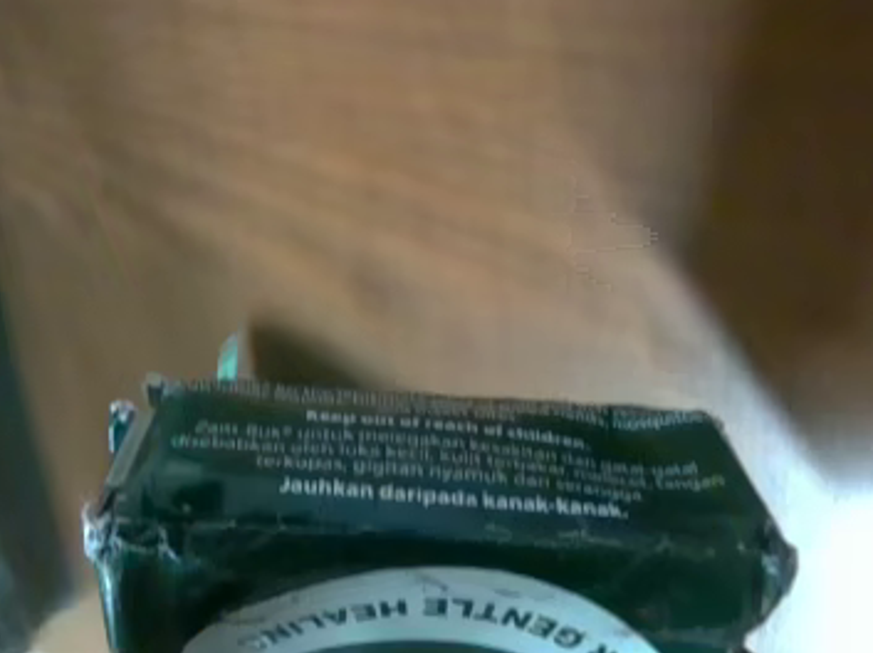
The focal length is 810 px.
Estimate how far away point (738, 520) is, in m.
0.067
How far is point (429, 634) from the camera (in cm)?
6.6
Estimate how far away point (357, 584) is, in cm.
6.4
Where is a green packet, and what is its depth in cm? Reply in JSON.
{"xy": [436, 584], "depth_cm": 6.4}
